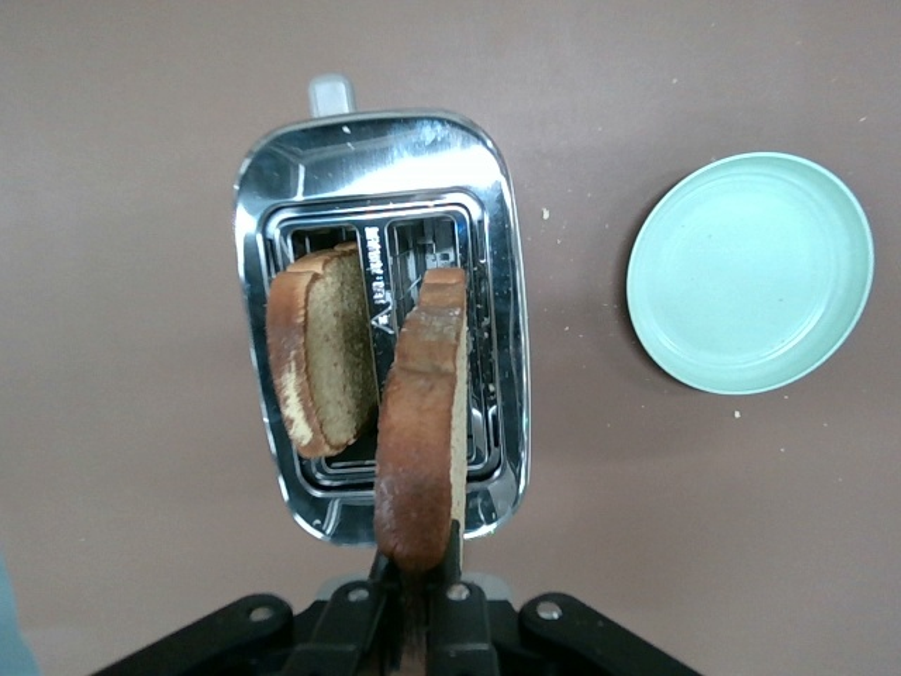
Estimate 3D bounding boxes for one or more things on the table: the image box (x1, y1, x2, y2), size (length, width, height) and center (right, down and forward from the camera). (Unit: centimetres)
1. mint green plate: [626, 152, 874, 394], [19.3, 19.2, 2.2], [24.7, -5.1, 45.6] cm

